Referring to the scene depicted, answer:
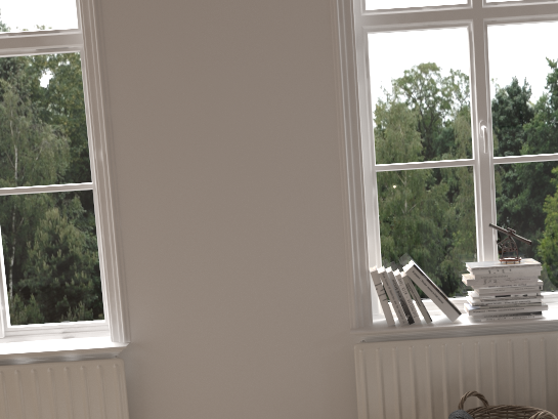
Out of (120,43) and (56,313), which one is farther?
(56,313)

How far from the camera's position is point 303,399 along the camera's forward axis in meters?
3.81

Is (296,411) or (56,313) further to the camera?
(56,313)

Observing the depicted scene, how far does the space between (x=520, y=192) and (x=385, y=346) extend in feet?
2.99

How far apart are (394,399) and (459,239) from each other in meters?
0.76

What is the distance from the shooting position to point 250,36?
374cm

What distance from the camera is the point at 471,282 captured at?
3.72 meters

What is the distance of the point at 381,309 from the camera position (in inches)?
156

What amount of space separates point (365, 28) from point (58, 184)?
148 cm

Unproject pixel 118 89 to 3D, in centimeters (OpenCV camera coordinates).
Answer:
(-65, -49, 379)

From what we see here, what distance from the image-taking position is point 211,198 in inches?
149

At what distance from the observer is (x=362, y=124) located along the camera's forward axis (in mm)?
3900

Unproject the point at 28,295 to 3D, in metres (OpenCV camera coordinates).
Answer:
(-1.10, 0.38, 4.08)

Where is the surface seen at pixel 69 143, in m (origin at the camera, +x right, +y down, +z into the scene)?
(-0.90, -0.28, 4.03)

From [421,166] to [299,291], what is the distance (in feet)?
2.49

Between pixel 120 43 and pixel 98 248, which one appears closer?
pixel 120 43

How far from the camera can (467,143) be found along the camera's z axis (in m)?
3.91

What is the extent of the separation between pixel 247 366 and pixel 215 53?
4.26ft

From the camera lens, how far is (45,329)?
4.06 meters

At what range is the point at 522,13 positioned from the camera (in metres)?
3.83

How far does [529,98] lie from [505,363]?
114cm
